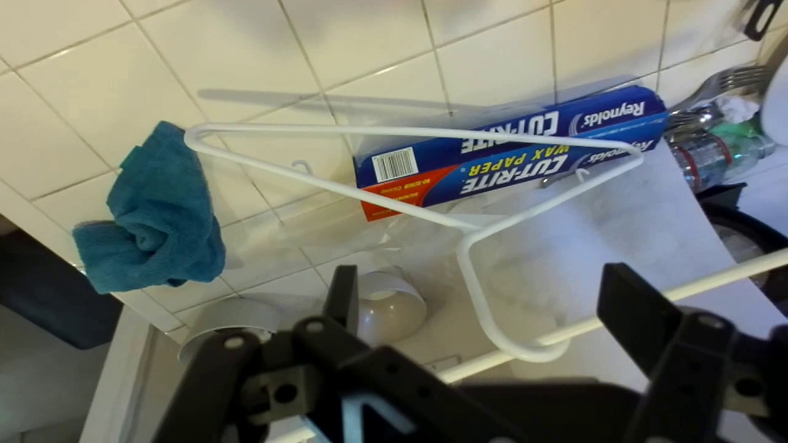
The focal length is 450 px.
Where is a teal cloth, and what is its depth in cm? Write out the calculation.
Location: (154, 228)
Opposite edges: (72, 235), (210, 194)
Span in the image = √((210 − 72)² + (235 − 194)²) = 144 px
Physical span ≈ 15.5 cm
Depth = focal length × physical span / span in the image = 450 × 15.5 / 144 = 48.4 cm
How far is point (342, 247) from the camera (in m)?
0.58
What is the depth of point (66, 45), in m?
0.37
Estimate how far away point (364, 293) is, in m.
0.58
